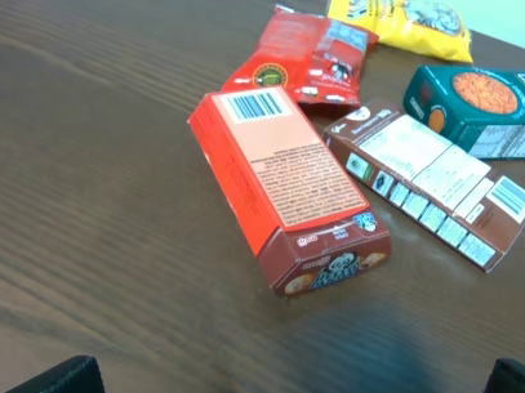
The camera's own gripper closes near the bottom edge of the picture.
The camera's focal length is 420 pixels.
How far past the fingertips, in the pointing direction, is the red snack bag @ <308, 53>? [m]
~0.316 metres

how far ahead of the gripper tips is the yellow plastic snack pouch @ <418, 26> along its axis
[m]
~0.413 metres

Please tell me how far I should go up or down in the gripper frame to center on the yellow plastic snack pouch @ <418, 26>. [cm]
up by 7.4 centimetres

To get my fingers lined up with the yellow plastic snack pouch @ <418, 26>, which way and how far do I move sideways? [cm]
right by 13.2 centimetres

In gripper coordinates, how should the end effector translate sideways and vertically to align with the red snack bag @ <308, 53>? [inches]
right by 0.6 inches / up by 2.1 inches

